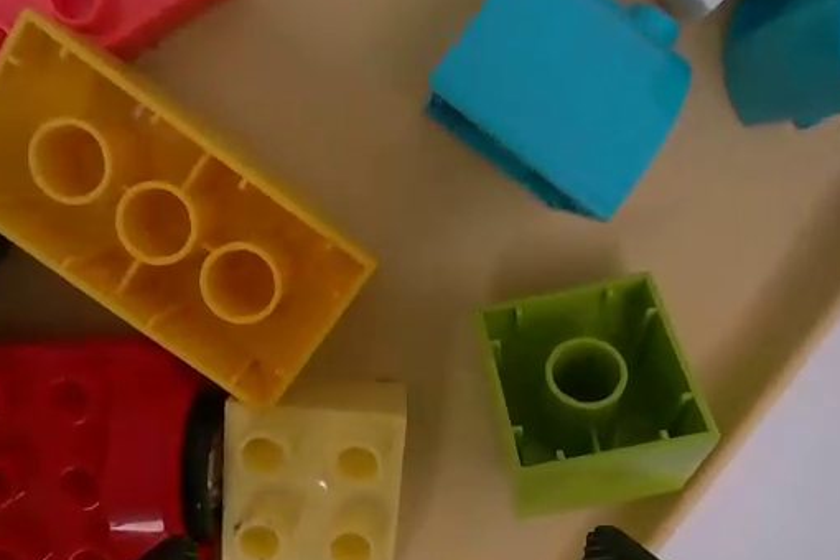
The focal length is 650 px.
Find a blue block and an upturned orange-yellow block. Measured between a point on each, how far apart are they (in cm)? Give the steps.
Blue block: pixel (565, 81), depth ~ 9.3 cm
Upturned orange-yellow block: pixel (163, 205), depth ~ 10.5 cm
Difference across the image ~ 6.4 cm
Depth difference = 10.5 - 9.3 = 1.2 cm
Straight-line distance = sqrt(difference across the image**2 + depth difference**2) = sqrt(6.4**2 + 1.2**2) = 6.5 cm
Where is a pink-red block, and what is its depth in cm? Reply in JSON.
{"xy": [48, 0], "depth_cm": 10.3}
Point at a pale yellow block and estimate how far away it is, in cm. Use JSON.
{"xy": [313, 501], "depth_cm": 11.7}
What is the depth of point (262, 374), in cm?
11.2
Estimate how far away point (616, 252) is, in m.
0.125
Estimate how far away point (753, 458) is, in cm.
13.7
